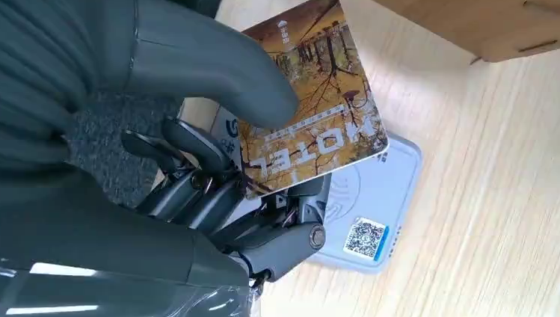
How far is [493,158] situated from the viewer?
24.0 centimetres

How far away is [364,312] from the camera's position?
218mm

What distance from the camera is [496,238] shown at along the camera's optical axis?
251 mm

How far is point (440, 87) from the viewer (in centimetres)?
21.9

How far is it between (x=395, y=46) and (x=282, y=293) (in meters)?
0.17

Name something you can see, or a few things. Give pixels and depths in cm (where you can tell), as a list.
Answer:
- card (313,96)
- sensor (370,209): 19.7 cm
- desk (515,209): 25.4 cm

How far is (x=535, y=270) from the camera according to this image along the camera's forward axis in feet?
0.88

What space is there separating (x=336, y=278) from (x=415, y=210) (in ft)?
0.24

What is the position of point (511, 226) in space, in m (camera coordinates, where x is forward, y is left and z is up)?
(0.255, -0.191, -0.056)

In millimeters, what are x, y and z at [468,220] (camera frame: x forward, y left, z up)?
(239, -145, -47)

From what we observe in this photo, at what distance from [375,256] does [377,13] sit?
0.15 metres

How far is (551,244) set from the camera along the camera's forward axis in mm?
271

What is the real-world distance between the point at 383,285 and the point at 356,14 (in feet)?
0.59

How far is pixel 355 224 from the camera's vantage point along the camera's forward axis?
0.641 ft

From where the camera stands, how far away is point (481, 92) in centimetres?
23.0
